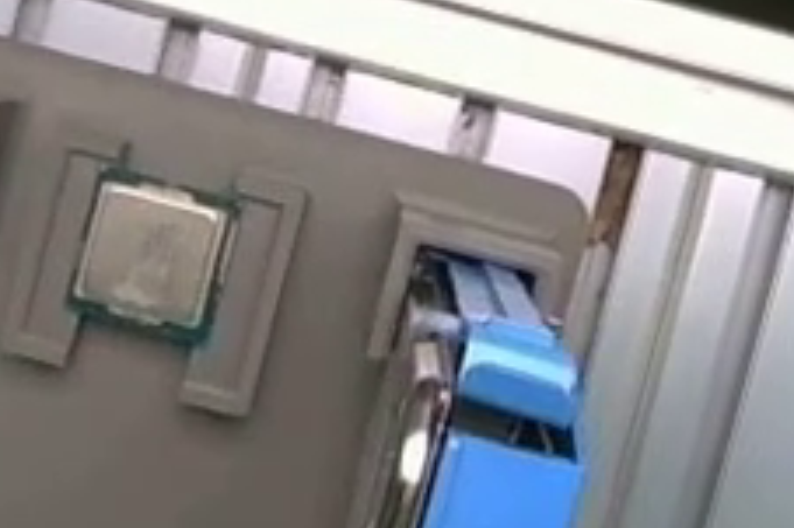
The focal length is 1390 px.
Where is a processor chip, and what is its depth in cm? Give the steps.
Pixel: (155, 239)
Endpoints: (137, 322), (171, 190)
Size in the image = sqrt((171 - 137)**2 + (322 - 190)**2) = 136 px
Physical size ~ 3.4 cm
Distance = focal length * physical size / size in the image = 1390 * 3.4 / 136 = 34.8 cm
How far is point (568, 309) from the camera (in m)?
0.355
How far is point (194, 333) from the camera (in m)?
0.343
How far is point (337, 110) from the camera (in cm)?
36.1
